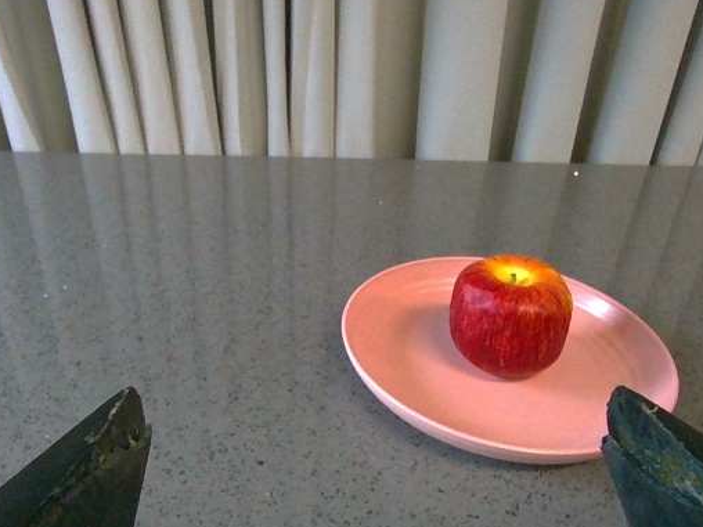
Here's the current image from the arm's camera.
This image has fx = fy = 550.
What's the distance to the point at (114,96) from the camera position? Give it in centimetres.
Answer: 70 centimetres
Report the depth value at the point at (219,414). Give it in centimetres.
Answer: 31 centimetres
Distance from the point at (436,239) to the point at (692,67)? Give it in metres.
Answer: 0.43 metres
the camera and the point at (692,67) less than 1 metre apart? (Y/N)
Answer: Y
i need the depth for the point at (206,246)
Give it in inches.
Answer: 20 inches
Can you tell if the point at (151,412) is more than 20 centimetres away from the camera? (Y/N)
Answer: Y
